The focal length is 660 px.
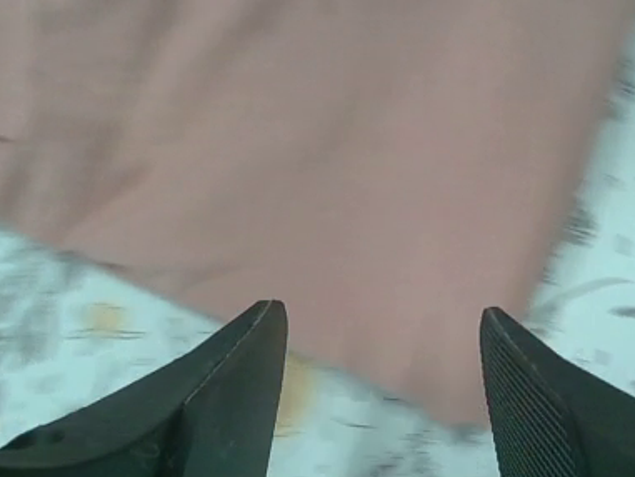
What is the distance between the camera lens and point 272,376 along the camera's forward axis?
141 millimetres

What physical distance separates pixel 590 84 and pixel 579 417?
0.17m

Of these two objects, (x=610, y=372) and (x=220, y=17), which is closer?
(x=610, y=372)

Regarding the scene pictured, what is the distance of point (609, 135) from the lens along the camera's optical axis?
21.0 cm

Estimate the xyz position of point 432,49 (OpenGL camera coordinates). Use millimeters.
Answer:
(42, 68, -233)

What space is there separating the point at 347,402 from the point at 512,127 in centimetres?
11.1

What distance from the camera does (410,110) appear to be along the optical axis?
23.2 cm

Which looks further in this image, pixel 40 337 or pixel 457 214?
pixel 40 337

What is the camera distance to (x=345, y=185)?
0.24m

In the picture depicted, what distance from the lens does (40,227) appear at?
0.900 feet

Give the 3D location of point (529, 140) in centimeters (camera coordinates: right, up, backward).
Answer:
(7.3, 3.3, -21.8)

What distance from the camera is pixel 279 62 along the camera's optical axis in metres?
0.25

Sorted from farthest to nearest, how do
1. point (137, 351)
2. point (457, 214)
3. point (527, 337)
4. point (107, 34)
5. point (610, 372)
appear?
point (107, 34) > point (137, 351) > point (457, 214) > point (610, 372) > point (527, 337)

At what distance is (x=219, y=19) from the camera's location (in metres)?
0.26

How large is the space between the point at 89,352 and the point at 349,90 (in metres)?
0.14

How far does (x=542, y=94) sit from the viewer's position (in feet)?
0.72

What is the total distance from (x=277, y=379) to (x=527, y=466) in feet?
0.23

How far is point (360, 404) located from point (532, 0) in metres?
0.15

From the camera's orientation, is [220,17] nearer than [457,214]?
No

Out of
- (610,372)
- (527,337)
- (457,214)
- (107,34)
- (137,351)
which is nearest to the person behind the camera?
(527,337)

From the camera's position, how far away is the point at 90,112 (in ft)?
0.90

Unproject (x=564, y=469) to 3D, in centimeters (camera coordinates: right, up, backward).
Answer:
(3.0, -2.9, -7.8)

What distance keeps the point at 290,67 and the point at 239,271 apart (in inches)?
3.10
